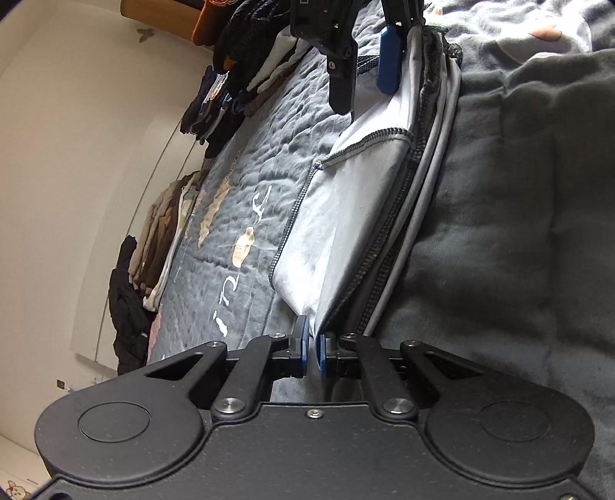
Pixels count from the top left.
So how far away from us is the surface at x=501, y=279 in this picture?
0.09 metres.

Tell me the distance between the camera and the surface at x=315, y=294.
0.16 metres.

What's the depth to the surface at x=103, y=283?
1.38 metres.

